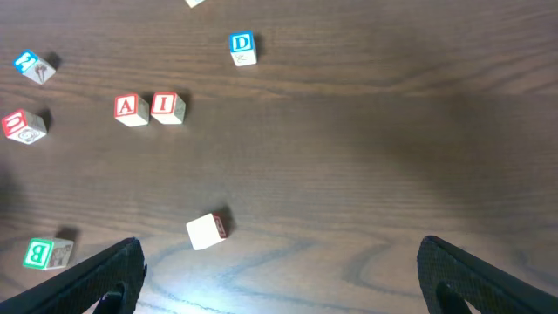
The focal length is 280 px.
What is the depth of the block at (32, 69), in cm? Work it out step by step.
Real span: about 3.1 cm
Edge pixels: (27, 76), (40, 59)
Span in pixels = sqrt((40 - 27)^2 + (76 - 59)^2) = 21 px
Distance from the camera = focal length * real span / span in pixels = 280 * 3.1 / 21 = 41.3 cm
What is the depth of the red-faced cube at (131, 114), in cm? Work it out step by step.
Real span: about 4.1 cm
Edge pixels: (131, 94), (131, 126)
Span in pixels = 126 - 94 = 32 px
Distance from the camera = focal length * real span / span in pixels = 280 * 4.1 / 32 = 35.9 cm
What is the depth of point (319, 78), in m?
0.372
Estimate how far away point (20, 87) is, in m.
0.421
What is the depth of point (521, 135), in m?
0.324
